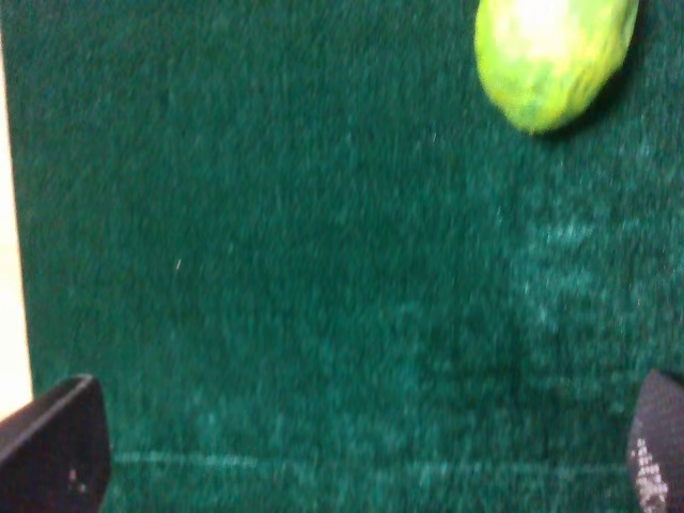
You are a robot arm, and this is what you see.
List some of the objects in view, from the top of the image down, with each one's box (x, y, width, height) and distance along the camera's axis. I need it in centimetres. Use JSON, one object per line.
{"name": "green fruit", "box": [475, 0, 164, 134], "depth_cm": 25.5}
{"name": "dark green cloth", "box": [2, 0, 682, 513], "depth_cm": 33.8}

